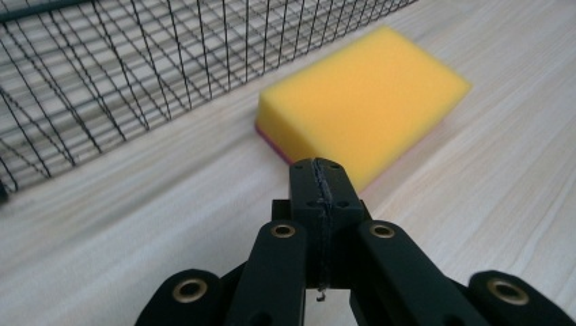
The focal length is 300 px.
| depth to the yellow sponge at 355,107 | 0.16 m |
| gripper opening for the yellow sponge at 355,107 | 0.07 m |
